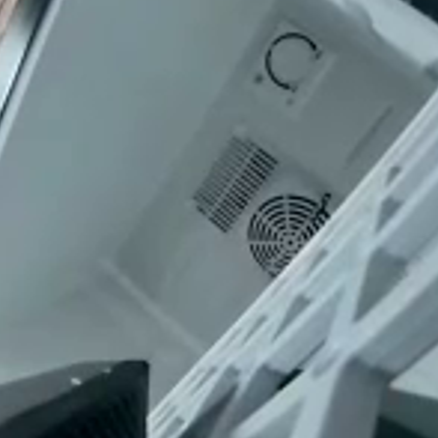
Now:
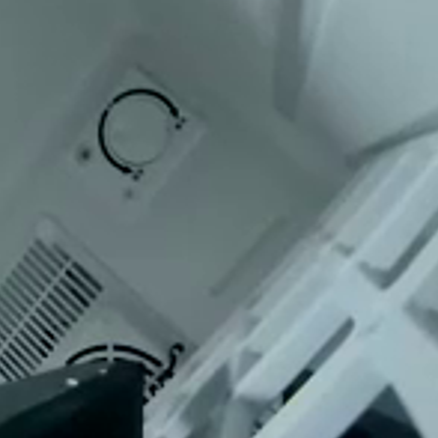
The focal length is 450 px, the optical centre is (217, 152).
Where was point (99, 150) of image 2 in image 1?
[268, 75]
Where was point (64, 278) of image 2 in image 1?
[252, 158]
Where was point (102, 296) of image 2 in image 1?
[278, 167]
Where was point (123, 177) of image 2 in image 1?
[285, 91]
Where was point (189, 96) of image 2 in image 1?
[322, 36]
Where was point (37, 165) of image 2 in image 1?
[228, 89]
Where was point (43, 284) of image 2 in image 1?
[239, 163]
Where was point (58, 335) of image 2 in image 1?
[250, 194]
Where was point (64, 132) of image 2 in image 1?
[242, 68]
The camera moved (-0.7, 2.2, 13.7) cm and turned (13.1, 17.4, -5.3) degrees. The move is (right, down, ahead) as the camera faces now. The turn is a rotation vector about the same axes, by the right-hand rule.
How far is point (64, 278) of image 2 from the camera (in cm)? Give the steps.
Same point in image 1: (252, 158)
Lens distortion: too large to triangulate
Depth ≈ 23.7 cm
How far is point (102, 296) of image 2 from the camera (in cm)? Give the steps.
Same point in image 1: (278, 167)
Lens distortion: too large to triangulate
Depth ≈ 23.3 cm
